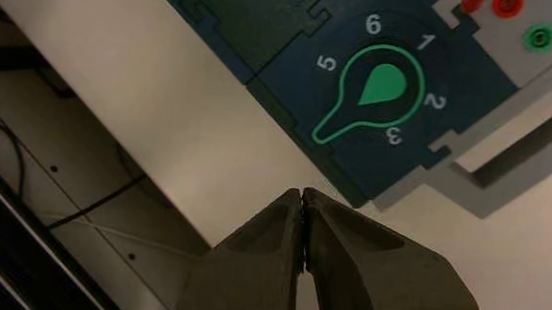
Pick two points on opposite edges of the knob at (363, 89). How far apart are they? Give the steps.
Physical span ≈ 3.8 cm
Edges: (355, 54), (373, 127)
Apparent span = √((373 - 355)² + (127 - 54)²) = 75 px
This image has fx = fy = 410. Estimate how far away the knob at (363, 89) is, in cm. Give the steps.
Distance = focal length · physical span / apparent span = 410 · 3.8 / 75 = 20.8 cm
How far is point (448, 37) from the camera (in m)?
0.211
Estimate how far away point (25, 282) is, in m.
0.362
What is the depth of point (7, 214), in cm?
39.2
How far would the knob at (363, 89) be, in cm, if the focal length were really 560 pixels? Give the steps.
Distance = focal length · physical span / apparent span = 560 · 3.8 / 75 = 28.4 cm
